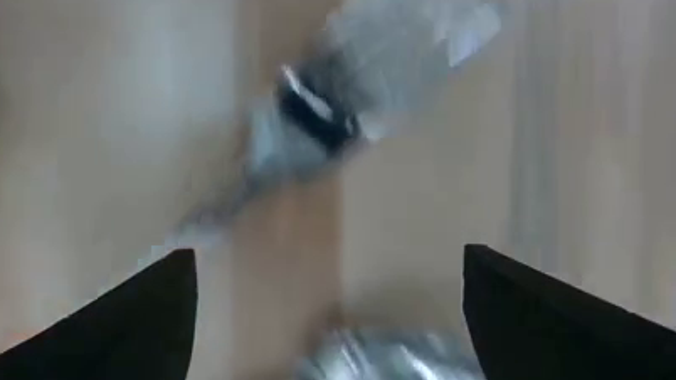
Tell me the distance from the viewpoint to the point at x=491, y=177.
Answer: About 14.7 cm.
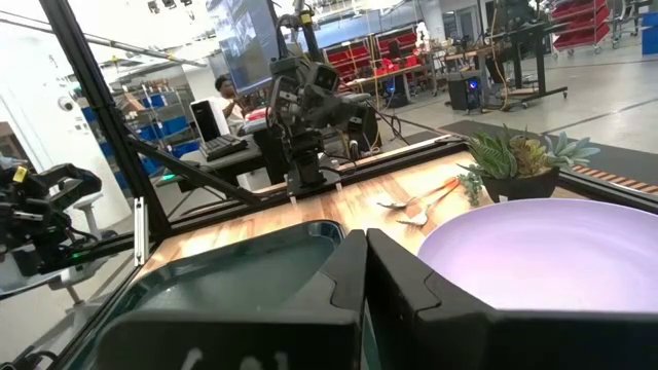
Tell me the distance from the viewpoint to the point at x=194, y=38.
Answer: About 380.4 cm.
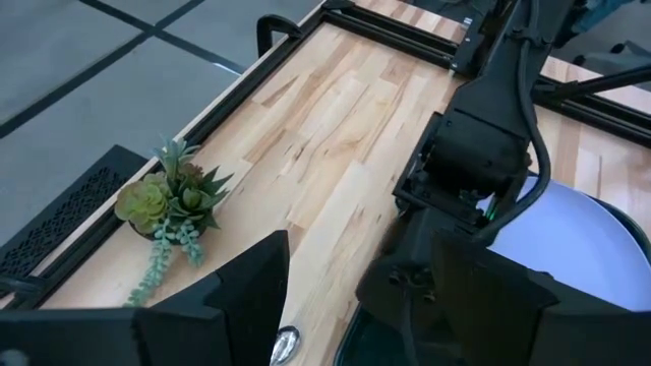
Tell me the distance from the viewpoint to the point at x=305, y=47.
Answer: About 69.8 cm.
